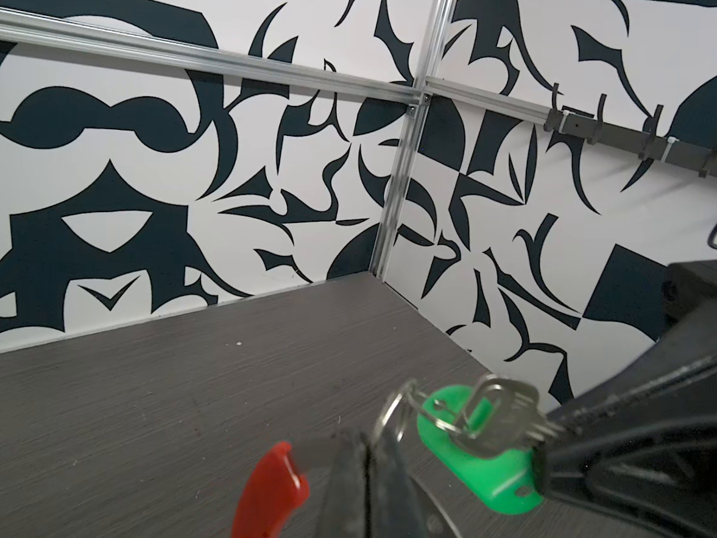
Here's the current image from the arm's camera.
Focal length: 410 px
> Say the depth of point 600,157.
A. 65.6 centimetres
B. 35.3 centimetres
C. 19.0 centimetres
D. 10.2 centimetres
A.
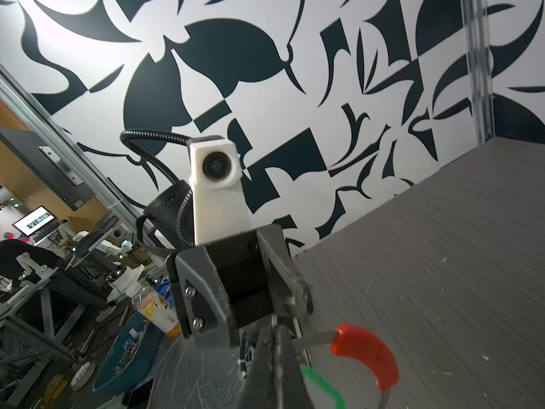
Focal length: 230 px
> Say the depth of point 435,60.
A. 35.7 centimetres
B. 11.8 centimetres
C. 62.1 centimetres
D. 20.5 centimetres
C.
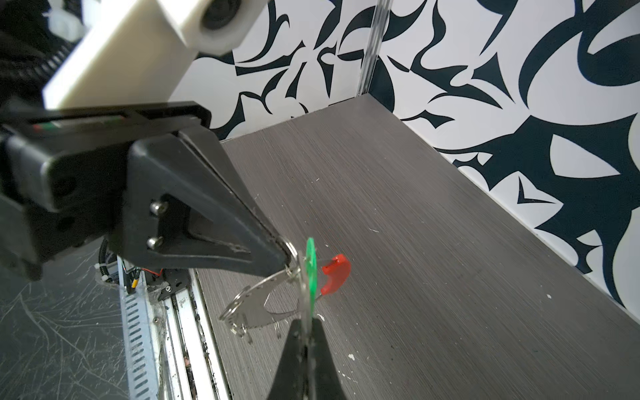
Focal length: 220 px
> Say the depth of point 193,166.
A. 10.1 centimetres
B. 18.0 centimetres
A.
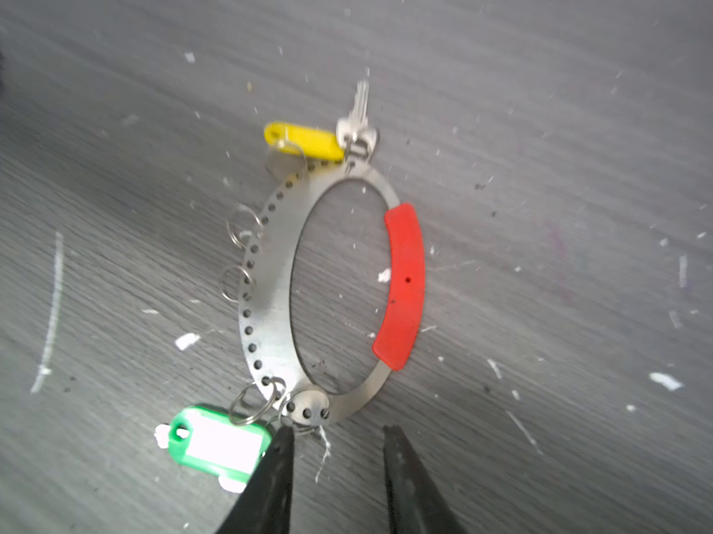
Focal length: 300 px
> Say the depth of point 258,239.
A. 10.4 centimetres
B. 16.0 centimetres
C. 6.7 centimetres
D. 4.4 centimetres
B.
